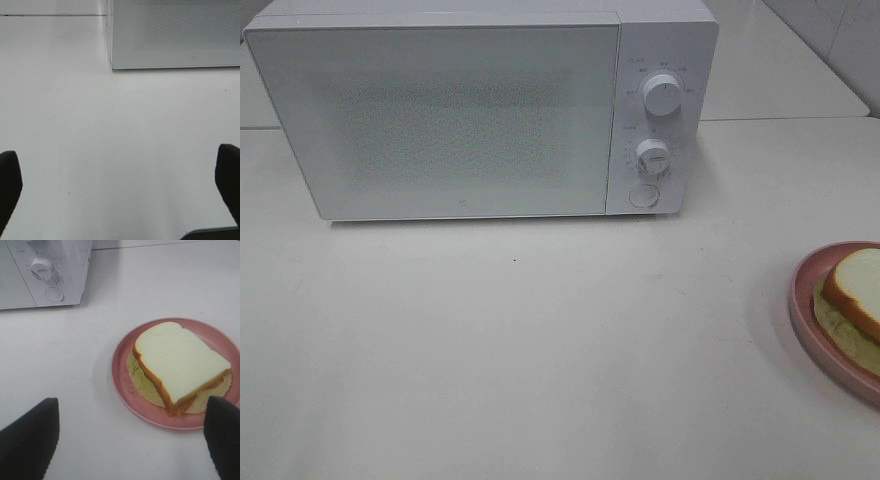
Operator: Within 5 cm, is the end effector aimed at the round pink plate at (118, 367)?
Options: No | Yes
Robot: No
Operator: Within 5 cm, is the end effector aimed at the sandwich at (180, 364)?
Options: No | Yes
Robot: No
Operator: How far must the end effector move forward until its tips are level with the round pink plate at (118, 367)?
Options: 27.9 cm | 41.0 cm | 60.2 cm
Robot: 27.9 cm
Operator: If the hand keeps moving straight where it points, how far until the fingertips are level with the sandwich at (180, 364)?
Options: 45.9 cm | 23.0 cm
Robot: 23.0 cm
